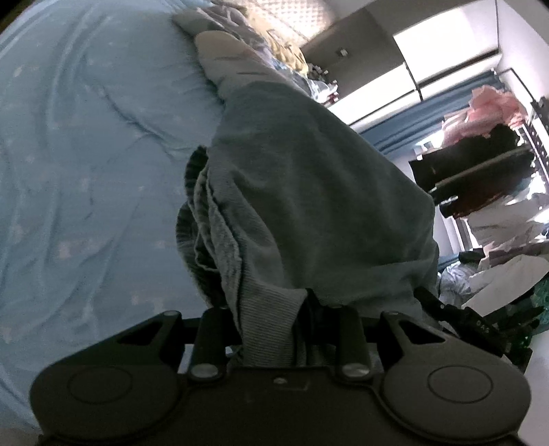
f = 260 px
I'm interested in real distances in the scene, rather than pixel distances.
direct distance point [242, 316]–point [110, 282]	15.3 in
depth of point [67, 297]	11.5 in
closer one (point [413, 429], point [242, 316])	point [413, 429]
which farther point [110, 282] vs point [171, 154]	point [171, 154]
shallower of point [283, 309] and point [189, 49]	point [283, 309]
